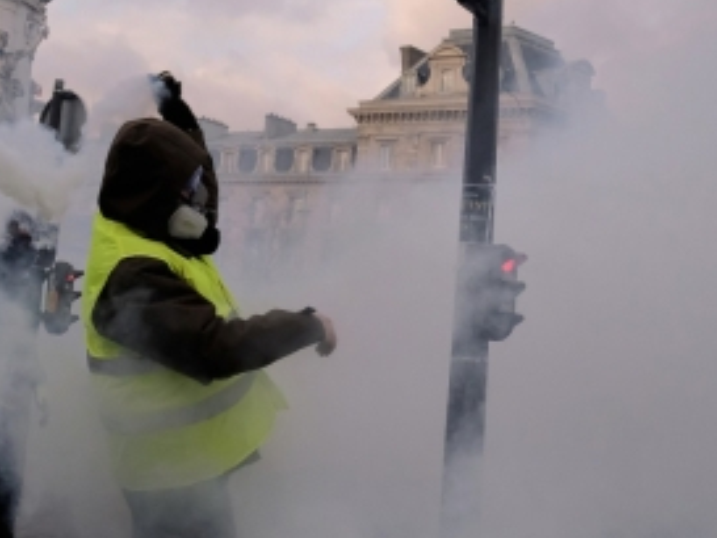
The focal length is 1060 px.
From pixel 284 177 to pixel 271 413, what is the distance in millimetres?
36847

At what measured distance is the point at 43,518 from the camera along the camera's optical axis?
5.09 metres

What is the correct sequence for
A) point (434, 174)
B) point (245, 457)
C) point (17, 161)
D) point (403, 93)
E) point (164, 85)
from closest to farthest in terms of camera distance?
point (245, 457) → point (164, 85) → point (17, 161) → point (434, 174) → point (403, 93)

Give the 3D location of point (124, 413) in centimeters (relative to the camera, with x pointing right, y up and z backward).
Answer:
(-54, -34, -246)

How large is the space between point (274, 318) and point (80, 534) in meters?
2.95

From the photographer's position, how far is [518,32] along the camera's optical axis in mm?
7560

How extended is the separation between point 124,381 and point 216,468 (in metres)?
0.29

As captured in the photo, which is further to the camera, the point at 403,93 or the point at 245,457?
the point at 403,93

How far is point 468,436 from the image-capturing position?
12.3ft

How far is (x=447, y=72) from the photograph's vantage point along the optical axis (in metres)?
40.2

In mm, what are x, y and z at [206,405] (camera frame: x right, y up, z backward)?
(-353, -314, -2457)

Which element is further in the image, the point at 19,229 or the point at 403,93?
the point at 403,93

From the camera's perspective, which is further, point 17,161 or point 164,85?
point 17,161

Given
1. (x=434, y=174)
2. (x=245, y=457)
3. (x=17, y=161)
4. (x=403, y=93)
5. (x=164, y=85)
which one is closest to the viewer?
(x=245, y=457)

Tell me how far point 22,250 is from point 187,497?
2.11 m

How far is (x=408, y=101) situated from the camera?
39111mm

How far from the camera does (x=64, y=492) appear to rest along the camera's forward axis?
192 inches

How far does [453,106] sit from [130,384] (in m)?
33.9

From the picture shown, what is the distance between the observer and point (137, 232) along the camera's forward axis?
2.49m

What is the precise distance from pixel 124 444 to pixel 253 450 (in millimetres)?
313

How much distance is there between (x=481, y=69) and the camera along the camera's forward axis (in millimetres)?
3829

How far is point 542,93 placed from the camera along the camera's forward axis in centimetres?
661

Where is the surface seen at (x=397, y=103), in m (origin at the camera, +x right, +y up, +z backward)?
(1.45, 6.13, -39.17)
